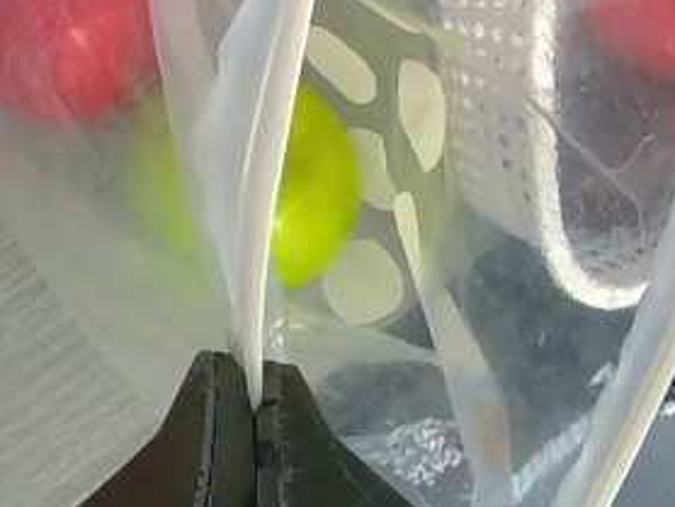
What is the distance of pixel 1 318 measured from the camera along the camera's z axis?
0.347m

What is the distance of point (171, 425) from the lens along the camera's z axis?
110mm

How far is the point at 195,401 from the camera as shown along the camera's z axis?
0.119 m

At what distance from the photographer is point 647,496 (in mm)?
678
